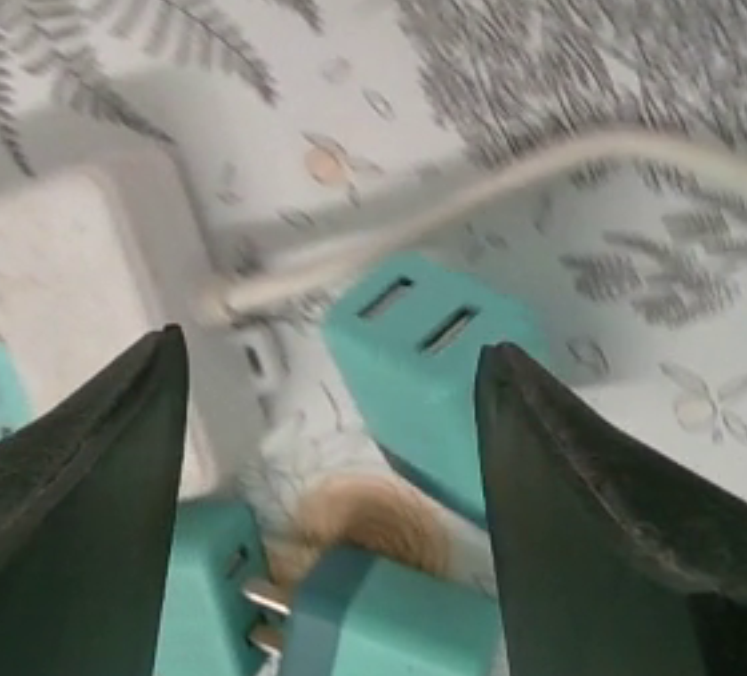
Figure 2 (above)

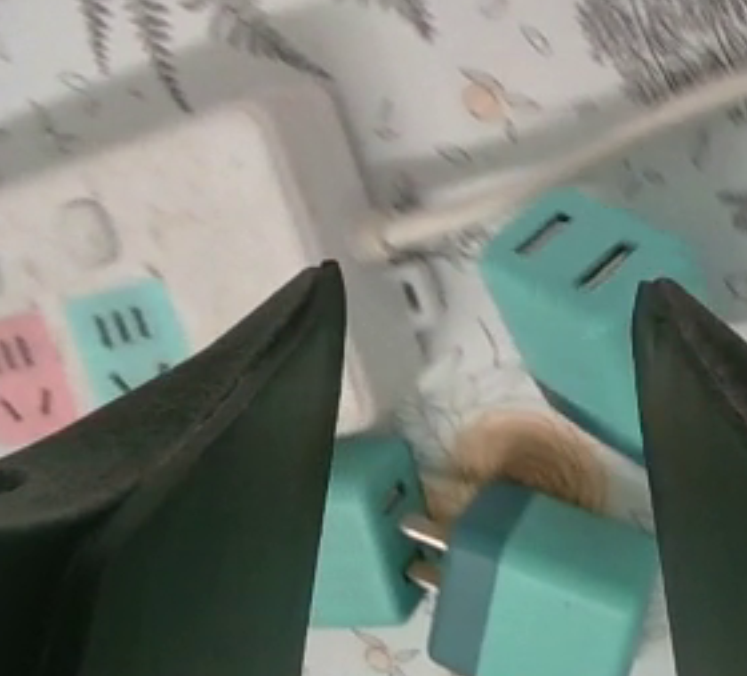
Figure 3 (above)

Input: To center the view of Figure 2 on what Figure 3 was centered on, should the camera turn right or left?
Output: Left.
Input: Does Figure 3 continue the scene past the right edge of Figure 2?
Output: No.
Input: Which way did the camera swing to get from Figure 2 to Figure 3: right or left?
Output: Left.
